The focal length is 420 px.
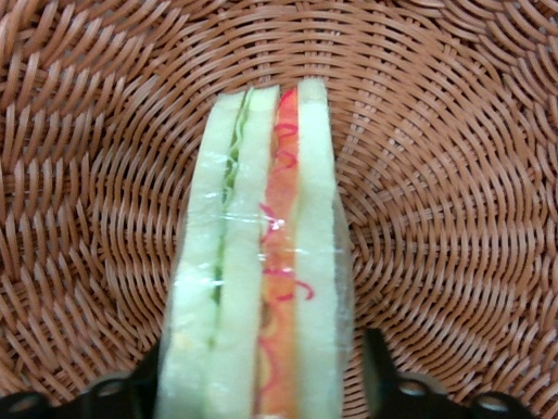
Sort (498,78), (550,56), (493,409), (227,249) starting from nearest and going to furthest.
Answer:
1. (493,409)
2. (227,249)
3. (550,56)
4. (498,78)

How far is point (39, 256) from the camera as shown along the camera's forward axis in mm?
199

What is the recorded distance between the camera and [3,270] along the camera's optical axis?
7.46 inches

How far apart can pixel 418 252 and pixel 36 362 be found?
0.183 meters

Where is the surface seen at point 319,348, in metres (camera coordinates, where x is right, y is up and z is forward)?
(0.012, -0.040, 0.119)

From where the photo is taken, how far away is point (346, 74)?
0.184 metres

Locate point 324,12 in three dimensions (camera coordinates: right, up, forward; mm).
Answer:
(19, 84, 178)

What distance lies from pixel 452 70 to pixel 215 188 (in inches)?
4.57

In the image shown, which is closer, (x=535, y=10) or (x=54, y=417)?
(x=54, y=417)

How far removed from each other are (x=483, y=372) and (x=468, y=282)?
0.165 feet

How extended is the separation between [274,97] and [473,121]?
0.088 metres

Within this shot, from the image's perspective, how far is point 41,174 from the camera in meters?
0.191

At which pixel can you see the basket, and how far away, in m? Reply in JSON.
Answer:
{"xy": [479, 161], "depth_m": 0.183}

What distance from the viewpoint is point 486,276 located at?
0.633 feet

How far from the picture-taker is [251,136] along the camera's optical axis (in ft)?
0.509

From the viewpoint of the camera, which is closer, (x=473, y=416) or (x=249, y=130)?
(x=473, y=416)

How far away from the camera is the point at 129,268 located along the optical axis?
0.217m

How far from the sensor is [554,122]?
167mm
